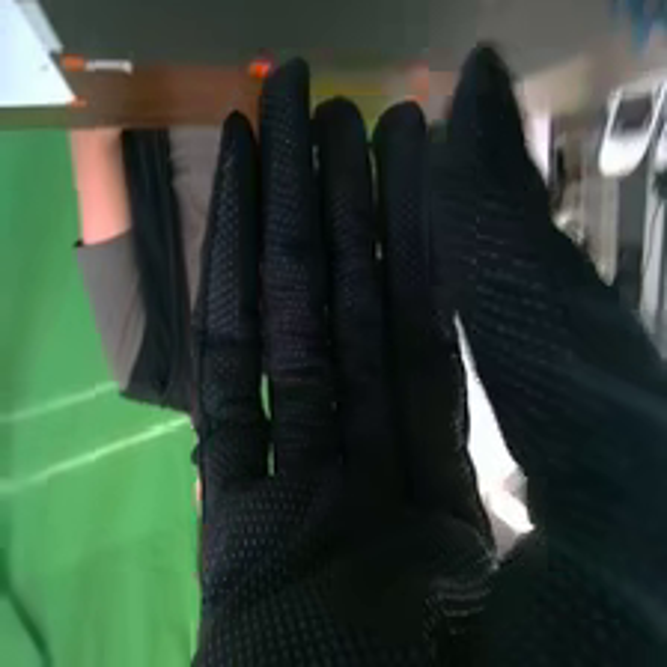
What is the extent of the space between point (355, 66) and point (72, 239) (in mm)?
1026

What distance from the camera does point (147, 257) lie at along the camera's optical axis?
669 millimetres

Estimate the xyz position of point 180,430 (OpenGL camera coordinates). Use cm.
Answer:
(-51.7, -18.4, -110.6)

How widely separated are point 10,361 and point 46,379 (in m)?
0.079

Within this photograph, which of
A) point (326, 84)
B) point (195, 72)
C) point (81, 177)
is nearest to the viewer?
point (195, 72)

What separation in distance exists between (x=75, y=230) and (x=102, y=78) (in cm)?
94.1

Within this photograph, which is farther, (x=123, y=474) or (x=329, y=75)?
(x=123, y=474)

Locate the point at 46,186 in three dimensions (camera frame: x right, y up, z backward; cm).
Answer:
(-79.6, 22.4, -91.3)

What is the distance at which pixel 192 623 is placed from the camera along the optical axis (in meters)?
1.152

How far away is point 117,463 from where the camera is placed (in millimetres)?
1023

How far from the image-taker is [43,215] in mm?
914

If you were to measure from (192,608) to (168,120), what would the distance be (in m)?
1.114

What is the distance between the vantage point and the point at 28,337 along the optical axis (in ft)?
2.992

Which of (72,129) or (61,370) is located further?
(61,370)

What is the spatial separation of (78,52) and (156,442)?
102.7cm

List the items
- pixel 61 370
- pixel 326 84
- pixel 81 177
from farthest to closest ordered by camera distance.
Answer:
pixel 61 370 → pixel 81 177 → pixel 326 84

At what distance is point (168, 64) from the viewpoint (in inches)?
8.48

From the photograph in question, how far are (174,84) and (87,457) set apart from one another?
1.011 meters

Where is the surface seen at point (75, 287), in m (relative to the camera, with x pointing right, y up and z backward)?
(-0.748, 0.071, -0.956)

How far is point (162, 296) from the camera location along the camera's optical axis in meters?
0.690

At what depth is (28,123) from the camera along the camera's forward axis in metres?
0.271

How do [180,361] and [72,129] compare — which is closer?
[72,129]

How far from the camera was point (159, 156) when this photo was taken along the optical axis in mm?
651
